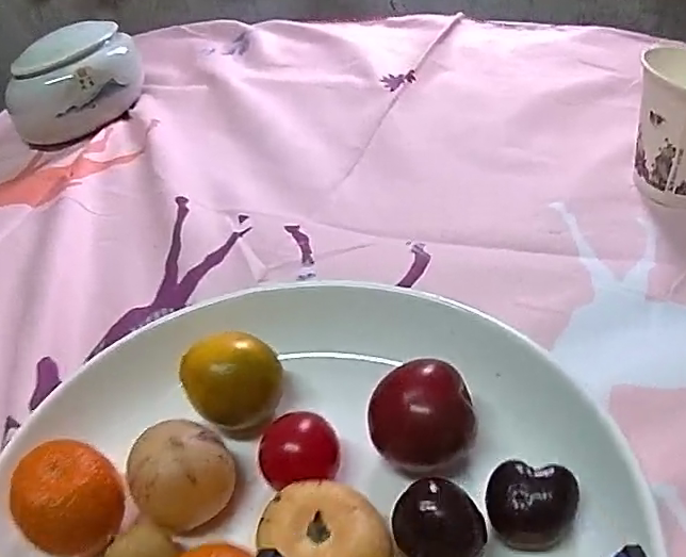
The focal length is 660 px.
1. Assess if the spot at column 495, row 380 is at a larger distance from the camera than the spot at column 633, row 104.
No
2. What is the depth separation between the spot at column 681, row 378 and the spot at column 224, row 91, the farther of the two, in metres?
0.306 m
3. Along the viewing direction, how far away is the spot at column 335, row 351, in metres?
0.279 m
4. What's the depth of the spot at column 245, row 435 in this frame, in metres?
0.264 m
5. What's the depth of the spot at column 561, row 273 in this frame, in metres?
0.320 m
